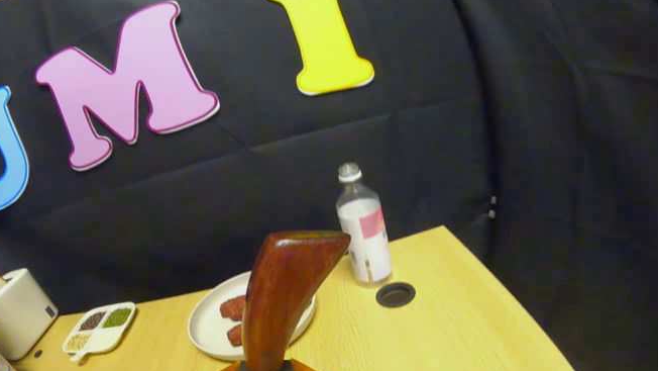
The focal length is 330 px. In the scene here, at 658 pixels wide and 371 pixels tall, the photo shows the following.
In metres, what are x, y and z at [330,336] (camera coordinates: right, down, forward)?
(0.009, 0.214, 0.372)

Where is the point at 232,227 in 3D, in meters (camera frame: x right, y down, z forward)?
(-0.203, 0.101, 0.662)

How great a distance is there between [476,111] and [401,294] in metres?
0.544

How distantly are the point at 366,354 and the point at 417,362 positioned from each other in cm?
6.3

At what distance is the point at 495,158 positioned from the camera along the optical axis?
73.1 cm

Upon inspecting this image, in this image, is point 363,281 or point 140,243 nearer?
point 363,281

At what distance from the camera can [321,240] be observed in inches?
4.12

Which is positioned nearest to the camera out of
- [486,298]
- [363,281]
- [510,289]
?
[486,298]

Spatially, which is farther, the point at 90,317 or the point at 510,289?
the point at 510,289

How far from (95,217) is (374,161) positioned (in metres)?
0.638

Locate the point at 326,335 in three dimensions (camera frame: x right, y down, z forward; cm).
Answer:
(0.4, 21.4, 37.5)

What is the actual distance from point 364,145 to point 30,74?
783 millimetres

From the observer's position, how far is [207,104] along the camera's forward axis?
58.8 centimetres

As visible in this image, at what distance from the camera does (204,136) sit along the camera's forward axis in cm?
60.2

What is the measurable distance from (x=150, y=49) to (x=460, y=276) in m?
0.713

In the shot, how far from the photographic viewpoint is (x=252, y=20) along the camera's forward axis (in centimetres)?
56.7

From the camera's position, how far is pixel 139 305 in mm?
534

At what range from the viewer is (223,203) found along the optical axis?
2.114ft

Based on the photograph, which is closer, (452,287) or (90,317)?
(452,287)

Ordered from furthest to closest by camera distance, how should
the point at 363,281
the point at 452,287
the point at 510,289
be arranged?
the point at 510,289
the point at 363,281
the point at 452,287

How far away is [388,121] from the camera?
677mm

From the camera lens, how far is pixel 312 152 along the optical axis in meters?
0.658

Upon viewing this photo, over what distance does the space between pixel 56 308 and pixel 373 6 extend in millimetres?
1107
